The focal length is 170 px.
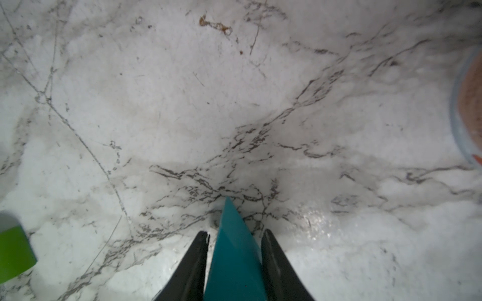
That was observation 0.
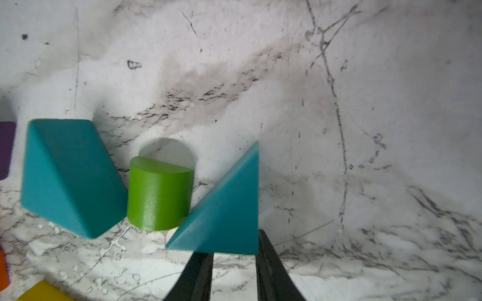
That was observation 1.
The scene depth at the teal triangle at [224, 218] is seven centimetres.
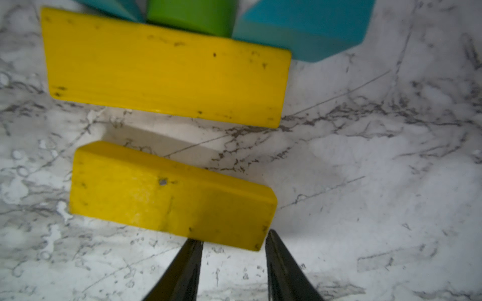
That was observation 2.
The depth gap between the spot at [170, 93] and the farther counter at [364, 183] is four centimetres.
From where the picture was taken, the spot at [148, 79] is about six centimetres away.
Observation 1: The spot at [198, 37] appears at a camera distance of nine centimetres.
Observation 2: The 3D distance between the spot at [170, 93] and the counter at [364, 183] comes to eleven centimetres.
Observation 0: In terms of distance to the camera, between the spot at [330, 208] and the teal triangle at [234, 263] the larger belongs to the spot at [330, 208].
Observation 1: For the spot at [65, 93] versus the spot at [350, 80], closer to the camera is the spot at [350, 80].
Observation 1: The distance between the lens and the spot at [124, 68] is ten centimetres.
